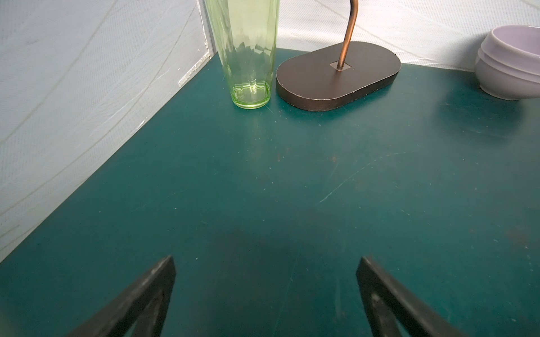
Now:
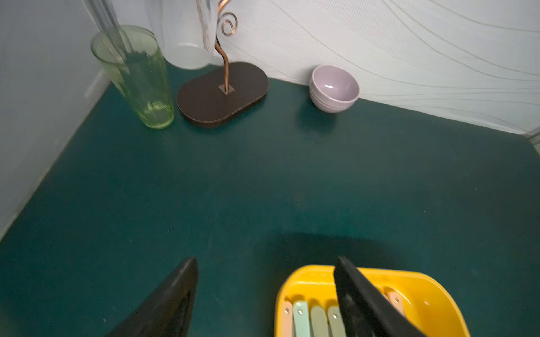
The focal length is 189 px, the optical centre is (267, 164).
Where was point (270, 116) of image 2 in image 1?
[406, 102]
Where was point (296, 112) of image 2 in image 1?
[451, 98]
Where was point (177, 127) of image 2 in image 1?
[273, 109]
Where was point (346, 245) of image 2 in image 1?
out of view
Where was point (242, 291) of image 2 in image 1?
out of view
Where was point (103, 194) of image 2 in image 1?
[173, 177]
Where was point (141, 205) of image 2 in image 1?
[219, 202]
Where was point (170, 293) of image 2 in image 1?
on the gripper
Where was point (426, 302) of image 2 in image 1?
out of view
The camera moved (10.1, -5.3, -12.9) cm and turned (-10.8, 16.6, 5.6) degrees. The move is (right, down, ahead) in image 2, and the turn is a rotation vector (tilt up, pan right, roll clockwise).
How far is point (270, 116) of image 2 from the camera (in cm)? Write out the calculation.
In image 1: (406, 102)
Lens distortion: small
Corrected for the turn = (406, 102) rotated by (10.8, -16.6, -5.6) degrees = (335, 62)
Parallax in x = 335 − 270 = 65 px
Pixels from centre = 335 − 267 = 68 px
Depth = (focal length × move right − pixels from centre × move ahead) / parallax = (189 × 10.1 − 68 × (-12.9)) / 65 = (1908.9 − (-877.2)) / 65 = 2786.1 / 65 = 42.9 cm
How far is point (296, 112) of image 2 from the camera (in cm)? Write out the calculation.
In image 1: (451, 98)
Lens distortion: small
Corrected for the turn = (451, 98) rotated by (10.8, -16.6, -5.6) degrees = (369, 59)
Parallax in x = 369 − 296 = 73 px
Pixels from centre = 369 − 267 = 102 px
Depth = (focal length × move right − pixels from centre × move ahead) / parallax = (189 × 10.1 − 102 × (-12.9)) / 73 = (1908.9 − (-1315.8)) / 73 = 3224.7 / 73 = 44.2 cm
